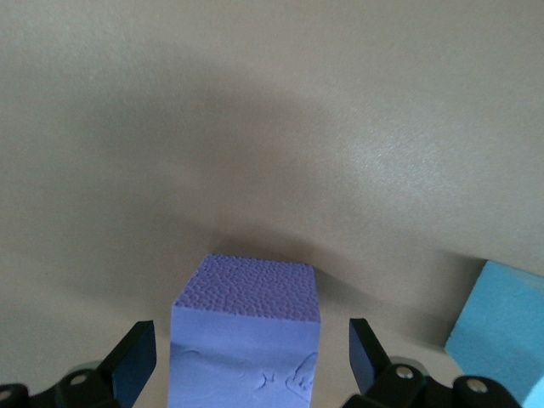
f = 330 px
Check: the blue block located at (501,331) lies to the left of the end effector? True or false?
False
